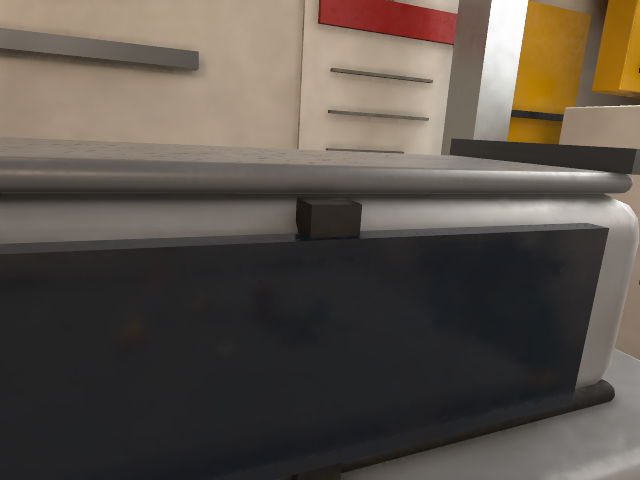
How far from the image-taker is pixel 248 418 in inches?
32.28

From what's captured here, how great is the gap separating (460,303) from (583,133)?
1.89 metres

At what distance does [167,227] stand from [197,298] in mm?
142

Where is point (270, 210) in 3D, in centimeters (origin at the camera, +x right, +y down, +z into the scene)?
(-9.6, -5.7, 86.6)

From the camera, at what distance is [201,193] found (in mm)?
866

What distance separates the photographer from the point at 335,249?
2.643 feet

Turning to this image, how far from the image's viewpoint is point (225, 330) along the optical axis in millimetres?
761

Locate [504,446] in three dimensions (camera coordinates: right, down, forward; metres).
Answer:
(0.467, 0.522, 1.132)

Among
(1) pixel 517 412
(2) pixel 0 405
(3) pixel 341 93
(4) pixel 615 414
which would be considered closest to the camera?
(2) pixel 0 405

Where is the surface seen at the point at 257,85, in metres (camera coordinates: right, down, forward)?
(-0.298, -0.737, 2.135)

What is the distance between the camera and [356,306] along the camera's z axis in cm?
85.3

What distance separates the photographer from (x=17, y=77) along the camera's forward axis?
177.2 centimetres

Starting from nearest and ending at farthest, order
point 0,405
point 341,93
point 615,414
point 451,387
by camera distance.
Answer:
point 0,405, point 451,387, point 615,414, point 341,93

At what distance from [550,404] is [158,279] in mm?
1034

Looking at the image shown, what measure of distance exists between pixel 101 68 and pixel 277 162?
1385 mm

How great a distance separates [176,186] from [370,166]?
40.7cm

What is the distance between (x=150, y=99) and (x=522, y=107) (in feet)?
7.06

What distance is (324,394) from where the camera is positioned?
0.87 meters

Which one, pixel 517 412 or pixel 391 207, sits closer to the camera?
pixel 391 207

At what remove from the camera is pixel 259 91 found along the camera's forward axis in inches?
84.44

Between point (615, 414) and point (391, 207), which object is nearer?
point (391, 207)

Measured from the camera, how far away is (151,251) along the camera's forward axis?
2.241 feet

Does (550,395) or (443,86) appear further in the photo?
(443,86)
